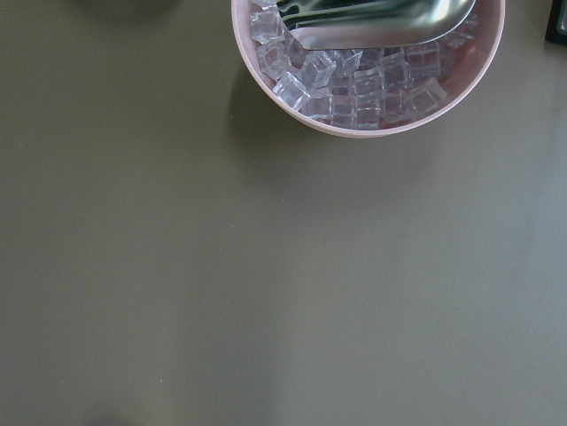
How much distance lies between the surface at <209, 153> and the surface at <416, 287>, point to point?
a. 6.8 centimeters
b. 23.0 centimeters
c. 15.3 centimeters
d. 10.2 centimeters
b. 23.0 centimeters
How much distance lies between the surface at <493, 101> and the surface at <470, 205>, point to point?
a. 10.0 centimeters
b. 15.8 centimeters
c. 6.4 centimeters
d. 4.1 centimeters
a. 10.0 centimeters
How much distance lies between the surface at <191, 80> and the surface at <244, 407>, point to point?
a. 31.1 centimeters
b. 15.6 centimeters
a. 31.1 centimeters
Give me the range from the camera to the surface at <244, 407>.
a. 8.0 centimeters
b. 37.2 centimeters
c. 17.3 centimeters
b. 37.2 centimeters
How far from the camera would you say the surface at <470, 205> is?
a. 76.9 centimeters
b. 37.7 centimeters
b. 37.7 centimeters
